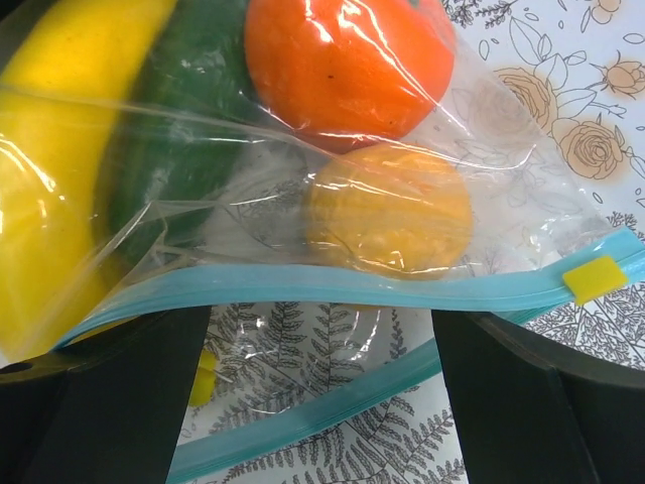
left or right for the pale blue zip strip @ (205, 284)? Left, as far as I can tell.
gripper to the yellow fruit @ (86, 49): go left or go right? Left, as far as I can tell.
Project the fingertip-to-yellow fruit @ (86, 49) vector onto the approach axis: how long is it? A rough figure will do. Around 51 mm to go.
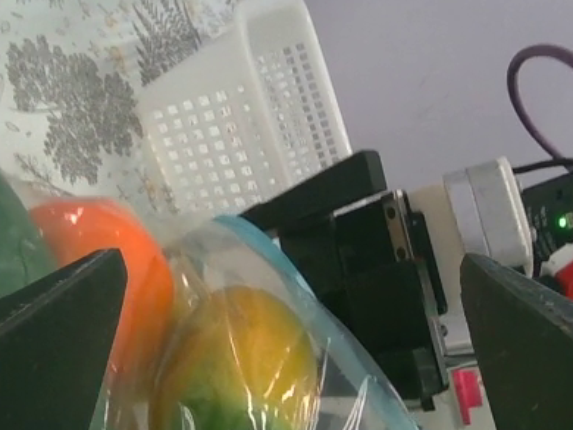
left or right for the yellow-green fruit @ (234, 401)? Left, as far as I can tell.
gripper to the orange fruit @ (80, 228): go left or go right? Left, as far as I can tell.
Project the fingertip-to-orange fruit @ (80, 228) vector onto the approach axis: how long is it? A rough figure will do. Around 31 mm to go.
